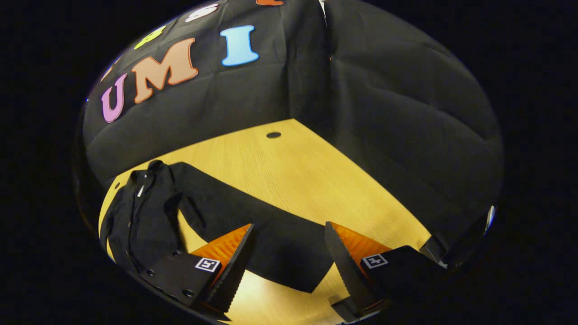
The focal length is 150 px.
Operator: Tell me how far it is between the spot at (x=400, y=191) and the spot at (x=379, y=81). I need it in millimetres.
Robot: About 694 mm
Operator: The spot at (x=400, y=191) is how far from the camera (millimetres)?
Robot: About 679 mm
Operator: Is the spot at (x=286, y=69) more than 1000 mm from where the picture was taken? True or false?
Robot: False
Operator: how far away is the spot at (x=227, y=231) from the camera in this shot
I need it in millimetres.
Robot: About 220 mm
Operator: Compute the depth of the spot at (x=254, y=256) in camera coordinates. I need it in millimetres.
Robot: About 188 mm
Operator: camera to the spot at (x=358, y=189) distance pls
I need it in millimetres.
Robot: About 293 mm
Operator: How much is the distance from the spot at (x=254, y=256) to the spot at (x=227, y=231) (millimetres)?
Robot: About 67 mm
Operator: distance the spot at (x=377, y=213) and the spot at (x=358, y=189)
I need it in millimetres.
Robot: About 76 mm
